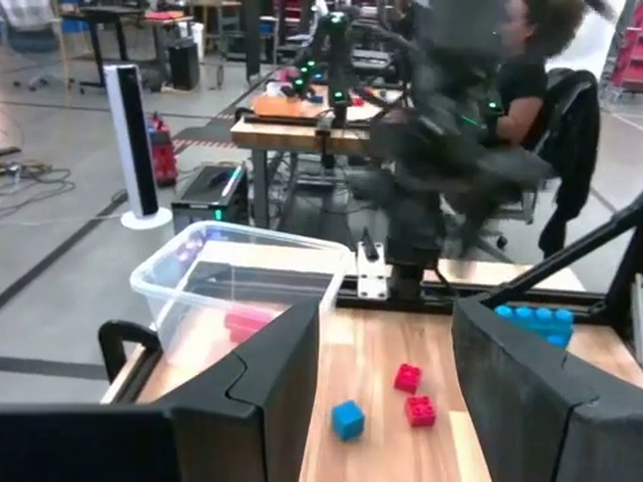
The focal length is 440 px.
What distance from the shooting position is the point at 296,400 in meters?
0.079

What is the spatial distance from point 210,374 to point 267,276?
759 mm

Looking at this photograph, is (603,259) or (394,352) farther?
(603,259)

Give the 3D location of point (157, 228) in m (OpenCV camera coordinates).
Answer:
(-1.033, -0.080, 2.819)

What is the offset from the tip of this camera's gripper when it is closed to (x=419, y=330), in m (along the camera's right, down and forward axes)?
(0.146, 0.127, 0.599)

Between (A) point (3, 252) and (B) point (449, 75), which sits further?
(A) point (3, 252)

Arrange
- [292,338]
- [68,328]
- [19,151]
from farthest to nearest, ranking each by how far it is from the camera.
[19,151], [68,328], [292,338]

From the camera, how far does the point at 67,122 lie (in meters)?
4.703

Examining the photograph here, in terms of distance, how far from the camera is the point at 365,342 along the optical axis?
0.681m

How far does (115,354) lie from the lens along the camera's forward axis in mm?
647

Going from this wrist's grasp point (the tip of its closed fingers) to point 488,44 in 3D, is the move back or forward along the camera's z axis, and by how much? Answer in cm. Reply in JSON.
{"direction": "forward", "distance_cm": 19.6}

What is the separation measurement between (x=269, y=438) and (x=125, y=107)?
109.10 inches

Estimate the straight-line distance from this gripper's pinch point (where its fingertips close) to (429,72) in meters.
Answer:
0.298

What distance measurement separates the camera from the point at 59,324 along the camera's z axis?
2.013 m

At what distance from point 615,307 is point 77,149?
440.0 cm

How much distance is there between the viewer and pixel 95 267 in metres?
2.430

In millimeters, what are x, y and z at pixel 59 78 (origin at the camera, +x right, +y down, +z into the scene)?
(-3371, -2101, 5813)

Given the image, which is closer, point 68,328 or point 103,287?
point 68,328

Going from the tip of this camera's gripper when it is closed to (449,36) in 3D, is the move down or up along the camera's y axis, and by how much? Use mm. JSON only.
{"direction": "up", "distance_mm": 167}

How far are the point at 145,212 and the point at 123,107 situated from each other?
67.7 cm

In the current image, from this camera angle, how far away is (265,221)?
2.113 meters

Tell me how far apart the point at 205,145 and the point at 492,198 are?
13.076 feet

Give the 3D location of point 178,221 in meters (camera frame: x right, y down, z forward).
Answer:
(-0.630, -0.086, 1.974)

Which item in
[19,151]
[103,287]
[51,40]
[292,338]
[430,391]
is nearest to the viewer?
[292,338]

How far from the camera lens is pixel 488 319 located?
90 millimetres

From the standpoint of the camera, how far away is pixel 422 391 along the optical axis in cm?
59.5

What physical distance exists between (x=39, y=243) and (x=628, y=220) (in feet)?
9.610
